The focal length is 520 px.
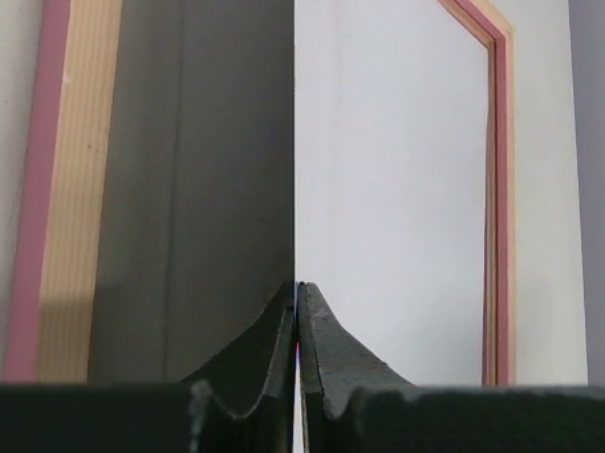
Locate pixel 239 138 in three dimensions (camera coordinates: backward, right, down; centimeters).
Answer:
(-20.3, -2.4, -3.4)

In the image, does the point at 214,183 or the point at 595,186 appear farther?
the point at 595,186

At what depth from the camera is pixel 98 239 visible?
0.16m

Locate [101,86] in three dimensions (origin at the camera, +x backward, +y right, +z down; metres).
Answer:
(-0.165, -0.063, -0.044)

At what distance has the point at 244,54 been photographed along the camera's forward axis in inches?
8.17

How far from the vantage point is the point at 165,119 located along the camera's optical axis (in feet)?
0.60

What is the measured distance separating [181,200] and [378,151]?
0.13 metres

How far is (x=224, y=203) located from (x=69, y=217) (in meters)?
0.06

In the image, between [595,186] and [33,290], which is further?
[595,186]

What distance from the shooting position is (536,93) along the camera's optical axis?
19.69 inches

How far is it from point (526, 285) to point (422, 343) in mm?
191

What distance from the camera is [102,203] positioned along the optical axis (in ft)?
0.54

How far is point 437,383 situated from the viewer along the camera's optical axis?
307 millimetres

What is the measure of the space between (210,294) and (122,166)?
0.05 m

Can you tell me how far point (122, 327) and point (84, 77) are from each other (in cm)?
7.9

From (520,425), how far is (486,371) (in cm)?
35.3

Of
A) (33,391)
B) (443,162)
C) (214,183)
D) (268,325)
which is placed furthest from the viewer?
(443,162)

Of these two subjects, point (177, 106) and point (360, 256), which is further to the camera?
point (360, 256)

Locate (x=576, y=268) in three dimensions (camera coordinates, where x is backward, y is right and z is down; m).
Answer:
(-0.561, 0.293, 0.044)

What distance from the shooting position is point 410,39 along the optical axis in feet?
1.03

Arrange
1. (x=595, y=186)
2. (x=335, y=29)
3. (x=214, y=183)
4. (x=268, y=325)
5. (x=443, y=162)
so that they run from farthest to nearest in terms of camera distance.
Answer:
(x=595, y=186)
(x=443, y=162)
(x=335, y=29)
(x=214, y=183)
(x=268, y=325)

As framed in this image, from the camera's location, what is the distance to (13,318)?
0.14 metres

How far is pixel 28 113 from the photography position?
0.15 metres
